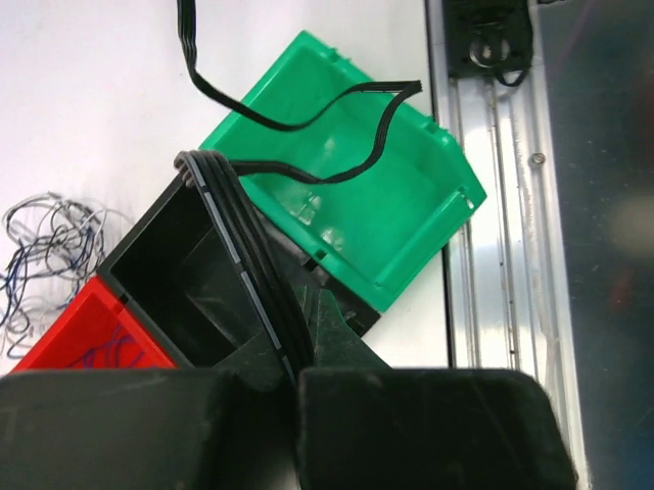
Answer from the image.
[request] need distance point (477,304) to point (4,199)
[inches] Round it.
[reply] Estimated: 19 in.
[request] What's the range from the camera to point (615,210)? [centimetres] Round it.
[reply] About 30 cm.
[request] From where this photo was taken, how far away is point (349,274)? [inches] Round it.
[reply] Point (349,274) sits about 11 in away.
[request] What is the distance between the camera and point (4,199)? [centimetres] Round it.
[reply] Its depth is about 42 cm.
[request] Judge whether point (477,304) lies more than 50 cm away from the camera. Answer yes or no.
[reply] No.
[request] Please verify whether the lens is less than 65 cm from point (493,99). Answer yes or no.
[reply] Yes.
